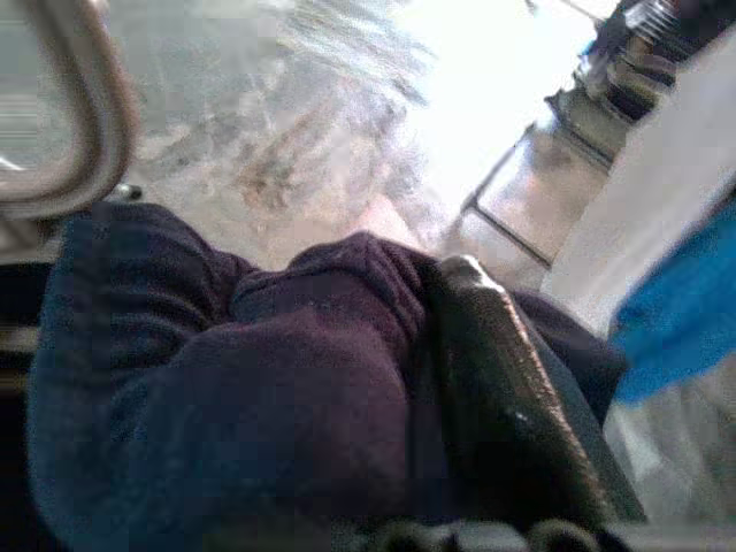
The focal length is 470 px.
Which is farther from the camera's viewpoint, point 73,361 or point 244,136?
point 244,136

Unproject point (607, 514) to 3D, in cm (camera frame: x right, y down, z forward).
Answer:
(3.4, 3.4, 6.6)

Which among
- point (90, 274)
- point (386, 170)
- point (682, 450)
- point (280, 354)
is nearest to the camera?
point (280, 354)

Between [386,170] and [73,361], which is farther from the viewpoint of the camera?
[386,170]

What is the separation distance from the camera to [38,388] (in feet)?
0.257

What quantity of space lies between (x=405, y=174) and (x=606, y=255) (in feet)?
2.466

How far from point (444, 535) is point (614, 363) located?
66mm

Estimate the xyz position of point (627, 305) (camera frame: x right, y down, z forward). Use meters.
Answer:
(0.365, 0.049, 0.659)

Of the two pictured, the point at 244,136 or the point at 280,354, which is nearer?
the point at 280,354

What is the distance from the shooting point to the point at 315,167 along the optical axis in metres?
1.250

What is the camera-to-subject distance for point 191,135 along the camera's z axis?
1174 mm

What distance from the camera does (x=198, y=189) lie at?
1079mm

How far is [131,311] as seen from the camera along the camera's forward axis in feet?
0.294

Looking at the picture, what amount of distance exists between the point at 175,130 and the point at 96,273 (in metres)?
1.203

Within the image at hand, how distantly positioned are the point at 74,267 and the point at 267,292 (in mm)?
42

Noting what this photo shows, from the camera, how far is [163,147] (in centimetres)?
111.9

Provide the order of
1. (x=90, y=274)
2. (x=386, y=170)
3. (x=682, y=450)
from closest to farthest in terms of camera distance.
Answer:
(x=90, y=274), (x=682, y=450), (x=386, y=170)

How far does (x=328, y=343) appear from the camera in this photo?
0.068 meters

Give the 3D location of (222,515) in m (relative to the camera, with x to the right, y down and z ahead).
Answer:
(-0.020, 0.034, 0.065)

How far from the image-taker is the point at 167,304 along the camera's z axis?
0.301 ft

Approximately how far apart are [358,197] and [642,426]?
87.7 centimetres

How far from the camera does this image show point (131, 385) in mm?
75

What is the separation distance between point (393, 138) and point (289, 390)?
1.454 meters
